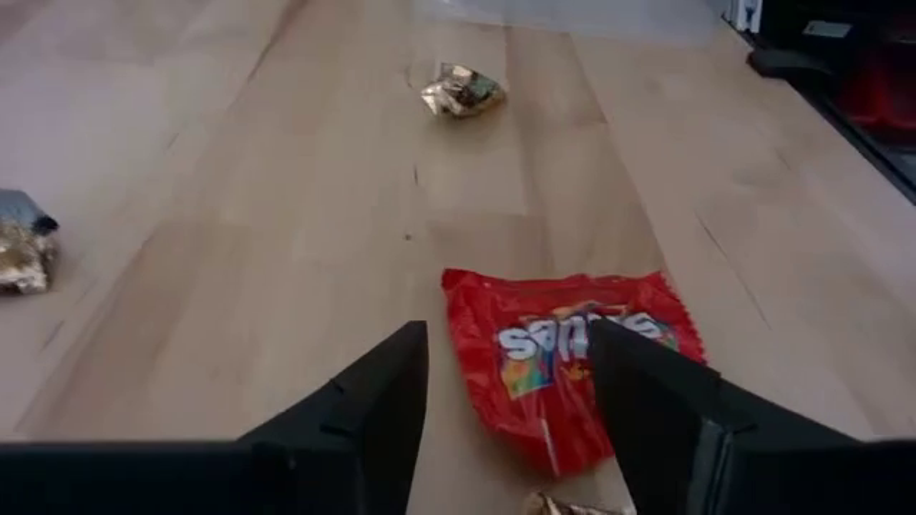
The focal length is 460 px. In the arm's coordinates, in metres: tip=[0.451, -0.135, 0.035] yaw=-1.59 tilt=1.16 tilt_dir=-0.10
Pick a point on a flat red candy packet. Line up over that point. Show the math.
Flat red candy packet: at (573, 351)
Where the gripper would land: (488, 383)
Gap right in the image ~ 0.022 m
Gap up in the image ~ 0.007 m
Image right, in the arm's axes = (cos(yaw), sin(yaw)) = (cos(-1.59), sin(-1.59)) = (-0.019, -1.000)
Image up, in the arm's axes = (-sin(yaw), cos(yaw)) = (1.000, -0.019)
Move = gap right * image right + gap up * image up = 0.022 * (-0.019, -1.000) + 0.007 * (1.000, -0.019) = (0.007, -0.022) m
Target = tip + move = (0.451, -0.135) + (0.007, -0.022) = (0.458, -0.157) m
Length of the move = sqrt(0.007**2 + (-0.022)**2) = 0.023 m
Already lined up (within 0.02 m)? 0.023 >= 0.02, so no
